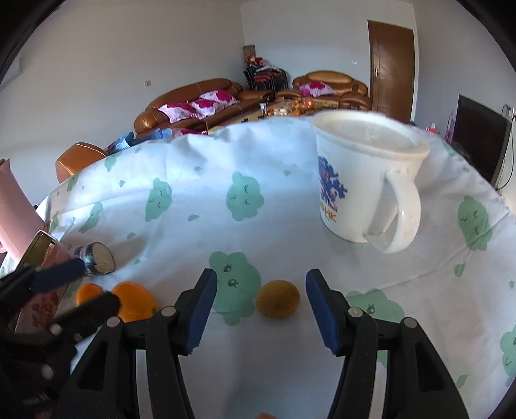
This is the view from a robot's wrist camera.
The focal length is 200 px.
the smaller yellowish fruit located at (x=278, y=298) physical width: 2.9 centimetres
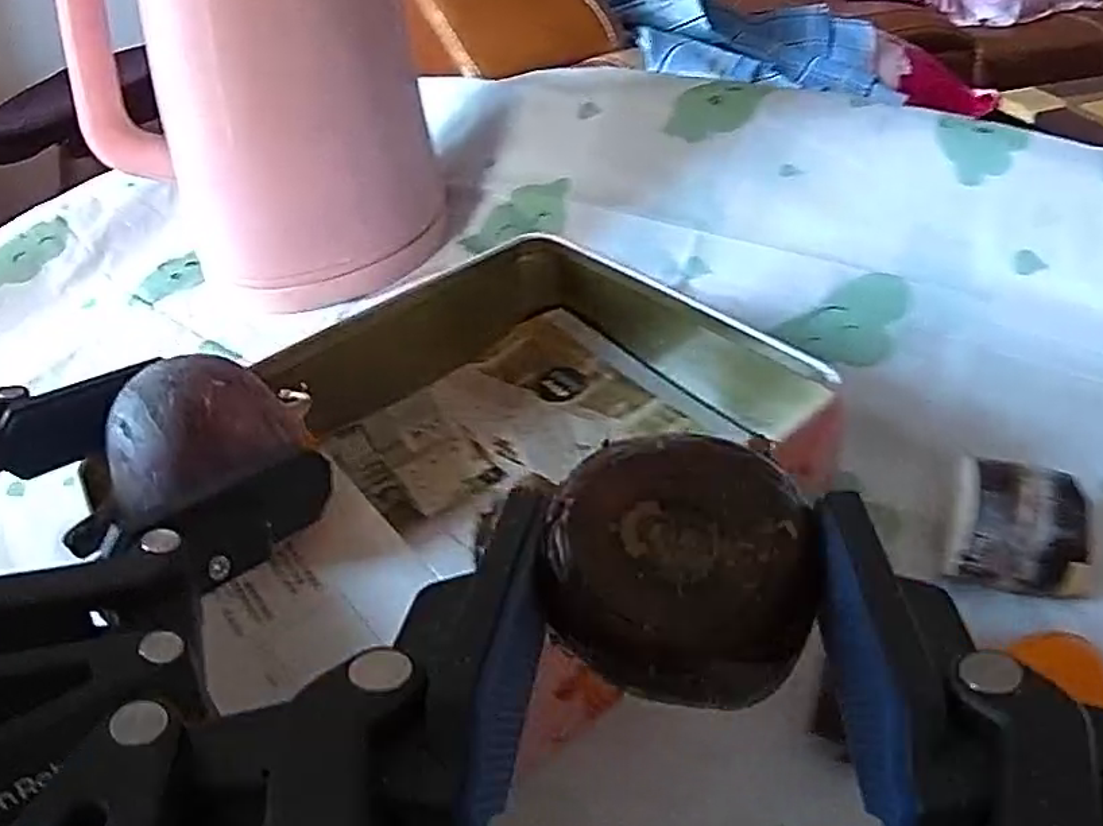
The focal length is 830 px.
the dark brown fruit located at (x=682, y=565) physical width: 3.6 centimetres
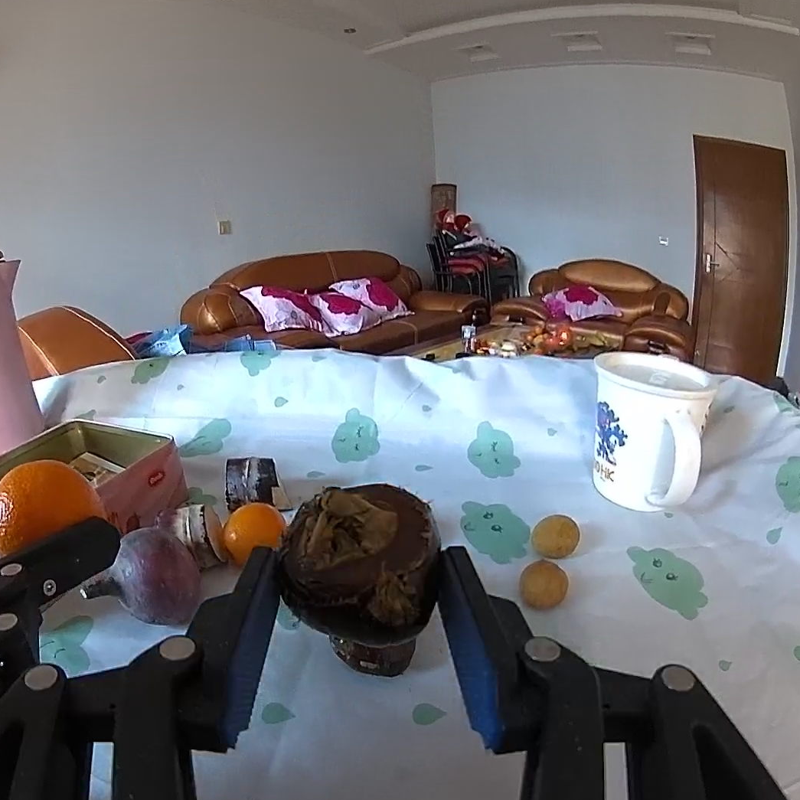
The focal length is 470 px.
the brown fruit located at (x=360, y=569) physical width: 3.9 centimetres
